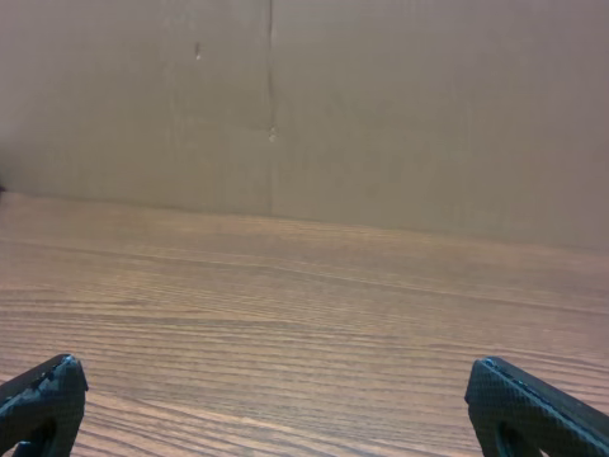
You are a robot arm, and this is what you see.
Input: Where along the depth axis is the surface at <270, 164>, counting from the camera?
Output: 60.7 cm.
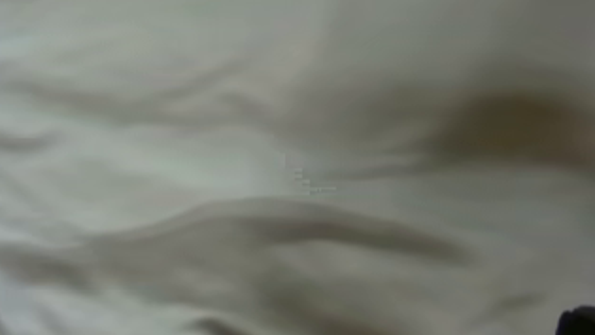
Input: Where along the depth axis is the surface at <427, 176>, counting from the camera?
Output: 24.8 cm.
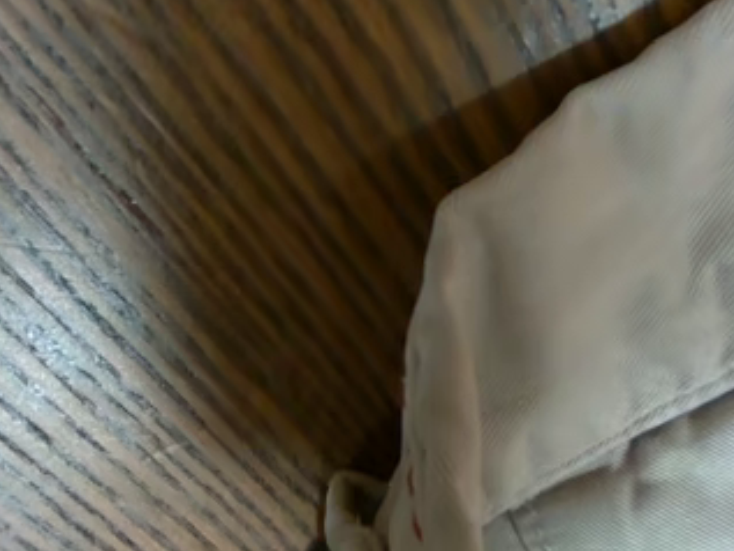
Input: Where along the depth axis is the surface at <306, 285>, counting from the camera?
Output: 8.1 cm.
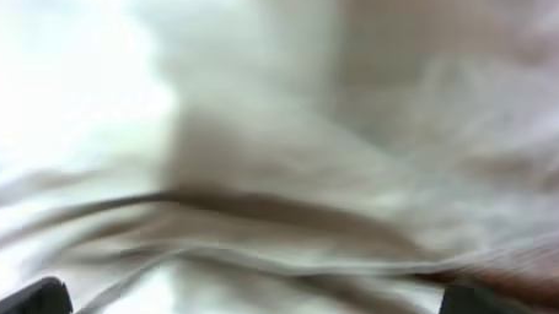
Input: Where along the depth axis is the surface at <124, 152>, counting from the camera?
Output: 14.9 cm.
